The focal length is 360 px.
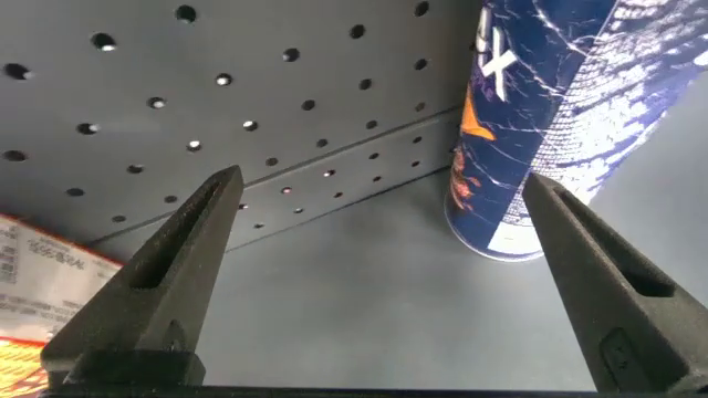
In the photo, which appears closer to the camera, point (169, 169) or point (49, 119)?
point (49, 119)

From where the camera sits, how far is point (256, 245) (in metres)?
0.217

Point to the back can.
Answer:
(531, 122)

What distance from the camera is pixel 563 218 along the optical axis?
0.101m

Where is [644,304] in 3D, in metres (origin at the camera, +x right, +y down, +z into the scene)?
(0.061, 0.021, 0.075)

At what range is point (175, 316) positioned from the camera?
80 mm

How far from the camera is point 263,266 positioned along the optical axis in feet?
0.691

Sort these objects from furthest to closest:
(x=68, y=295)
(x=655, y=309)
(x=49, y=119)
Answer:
(x=68, y=295) > (x=49, y=119) > (x=655, y=309)

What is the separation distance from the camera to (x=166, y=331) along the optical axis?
0.251 ft

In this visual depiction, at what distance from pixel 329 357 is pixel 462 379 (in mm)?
66

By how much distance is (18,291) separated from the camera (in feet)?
0.406

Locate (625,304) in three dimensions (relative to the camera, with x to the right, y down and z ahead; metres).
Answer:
(0.059, 0.022, 0.078)

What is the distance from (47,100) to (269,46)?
0.227ft

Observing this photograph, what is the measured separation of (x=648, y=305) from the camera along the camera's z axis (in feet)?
0.244

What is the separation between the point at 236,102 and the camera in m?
0.134

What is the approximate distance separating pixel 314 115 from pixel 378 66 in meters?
0.033

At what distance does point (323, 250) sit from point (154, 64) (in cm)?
13.0

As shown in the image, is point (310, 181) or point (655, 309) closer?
point (655, 309)
